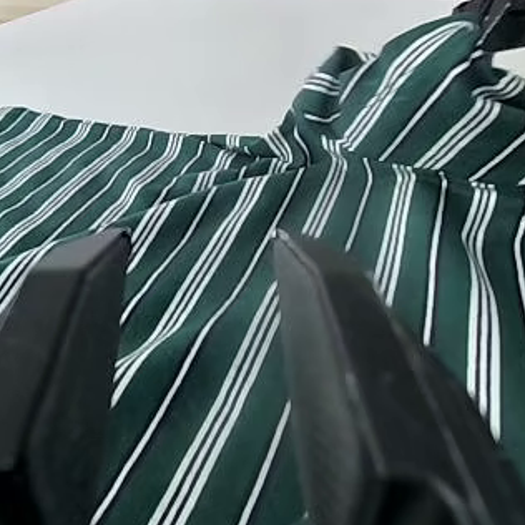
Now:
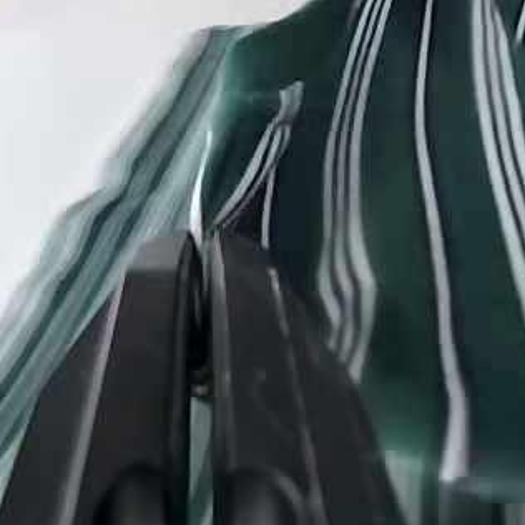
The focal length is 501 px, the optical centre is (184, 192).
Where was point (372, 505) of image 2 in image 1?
on the gripper
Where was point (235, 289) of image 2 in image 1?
on the gripper
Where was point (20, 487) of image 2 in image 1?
on the gripper
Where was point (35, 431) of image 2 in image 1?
on the gripper
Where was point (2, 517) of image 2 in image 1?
on the gripper
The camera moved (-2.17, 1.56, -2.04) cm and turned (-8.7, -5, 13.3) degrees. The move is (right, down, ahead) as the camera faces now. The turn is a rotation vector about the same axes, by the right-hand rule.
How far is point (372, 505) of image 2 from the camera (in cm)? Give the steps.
In image 1: it moves with the camera, so can't triangulate
Estimated depth ≈ 5.0 cm
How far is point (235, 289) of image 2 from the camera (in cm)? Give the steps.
In image 1: it moves with the camera, so can't triangulate
Estimated depth ≈ 7.2 cm
